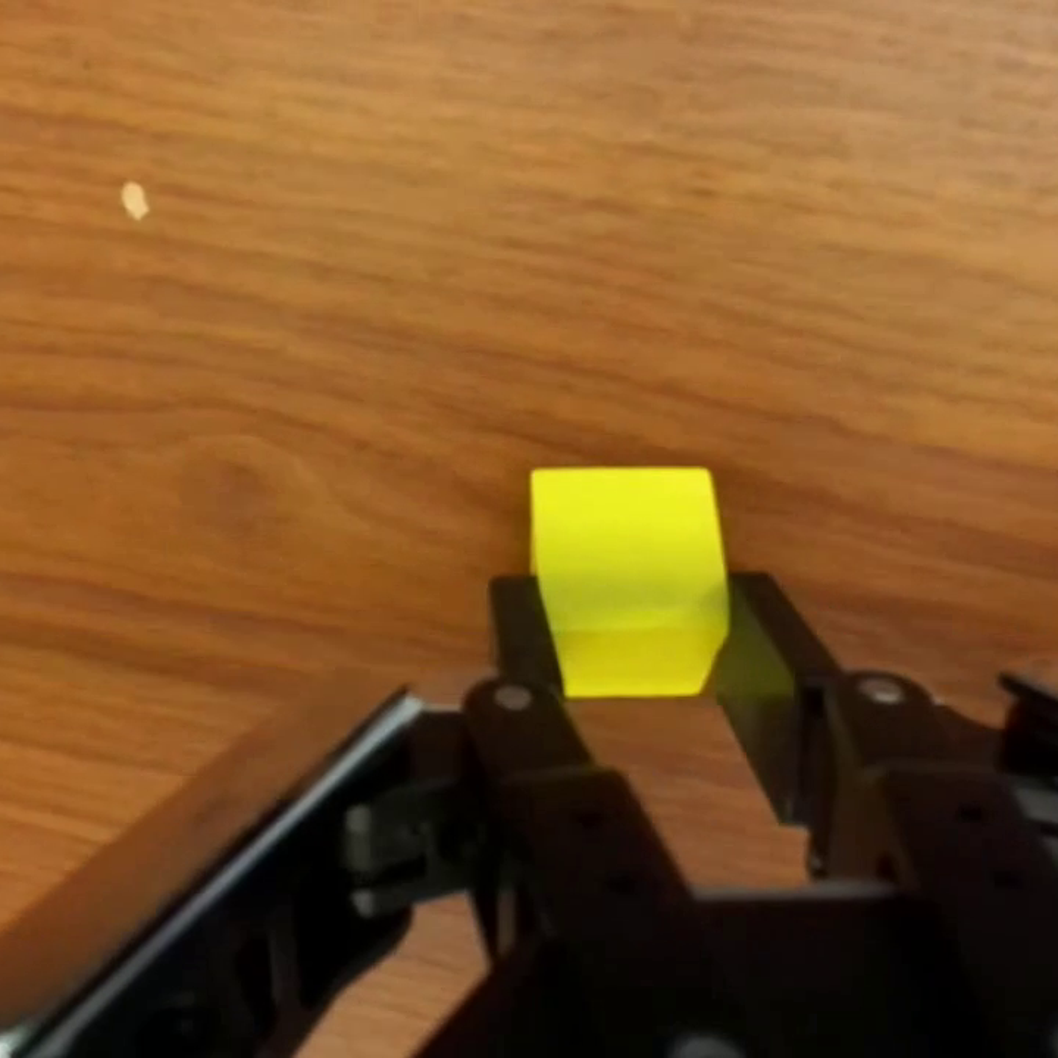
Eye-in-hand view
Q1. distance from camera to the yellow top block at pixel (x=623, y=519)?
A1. Approximately 0.165 meters.

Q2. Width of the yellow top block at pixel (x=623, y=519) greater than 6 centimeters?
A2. no

